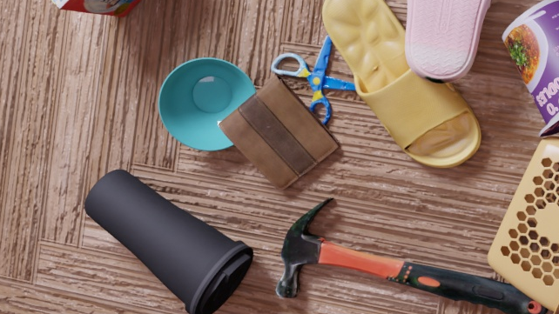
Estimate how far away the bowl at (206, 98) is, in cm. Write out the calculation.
Edge pixels: (158, 93), (255, 93)
Physical size across the view: about 12.2 cm
Apparent size = 255 - 158 = 97 px
Focal length: about 800 px
Depth = focal length * physical size / apparent size = 800 * 12.2 / 97 = 100.6 cm
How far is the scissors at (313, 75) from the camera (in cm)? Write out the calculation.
Edge pixels: (273, 60), (330, 119)
Physical size across the view: about 10.5 cm
Apparent size = sqrt((330 - 273)^2 + (119 - 60)^2) = 82 px
Depth = focal length * physical size / apparent size = 800 * 10.5 / 82 = 102.4 cm
